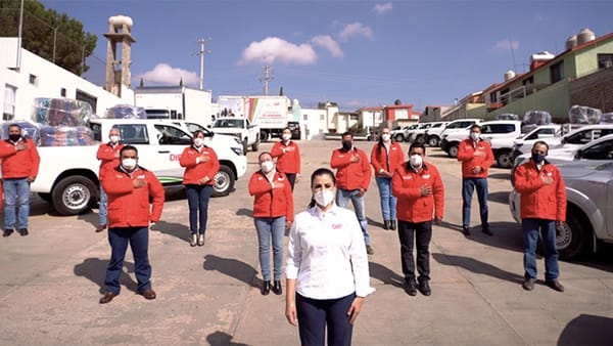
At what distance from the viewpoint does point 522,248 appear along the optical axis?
6.07 m

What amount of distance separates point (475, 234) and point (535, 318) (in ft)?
10.5

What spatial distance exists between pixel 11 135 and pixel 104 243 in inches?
97.1

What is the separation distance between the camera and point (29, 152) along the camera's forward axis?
6.84m

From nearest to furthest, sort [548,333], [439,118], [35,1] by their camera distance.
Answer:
[548,333], [35,1], [439,118]

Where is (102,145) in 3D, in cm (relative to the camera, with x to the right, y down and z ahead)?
(-356, -47, 702)

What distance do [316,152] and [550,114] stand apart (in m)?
12.9

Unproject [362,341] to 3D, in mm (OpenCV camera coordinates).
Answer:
(467, 1409, 3369)

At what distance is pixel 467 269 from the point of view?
16.8ft

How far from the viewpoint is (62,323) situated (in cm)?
371

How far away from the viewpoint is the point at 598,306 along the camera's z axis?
3986 millimetres

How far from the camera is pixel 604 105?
17.8 meters

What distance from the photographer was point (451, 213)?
838 centimetres

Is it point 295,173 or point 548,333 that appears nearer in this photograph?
point 548,333

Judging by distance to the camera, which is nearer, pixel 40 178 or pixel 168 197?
pixel 40 178

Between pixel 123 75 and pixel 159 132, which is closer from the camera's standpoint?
pixel 159 132

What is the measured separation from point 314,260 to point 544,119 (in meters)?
21.2

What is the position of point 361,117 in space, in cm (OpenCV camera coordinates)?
(981, -999, 7212)

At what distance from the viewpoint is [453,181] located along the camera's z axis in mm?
12477

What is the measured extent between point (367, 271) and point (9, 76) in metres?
15.5

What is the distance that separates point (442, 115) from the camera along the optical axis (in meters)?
46.7

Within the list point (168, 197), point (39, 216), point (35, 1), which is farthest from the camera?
point (35, 1)

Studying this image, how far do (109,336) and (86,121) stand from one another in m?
8.97
